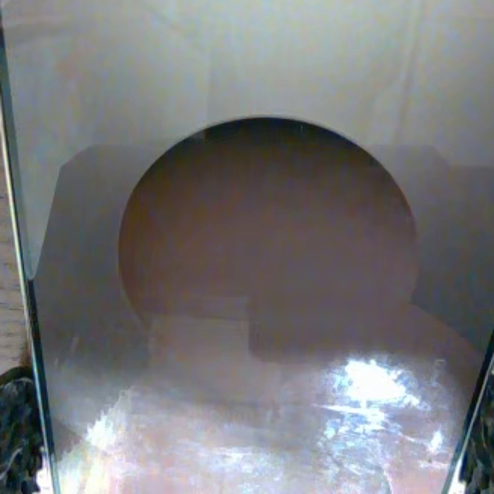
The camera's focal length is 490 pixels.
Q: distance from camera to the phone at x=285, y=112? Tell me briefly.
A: Estimated at 7.2 centimeters.
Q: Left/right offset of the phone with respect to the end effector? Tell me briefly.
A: Looks like 0.4 centimeters right.
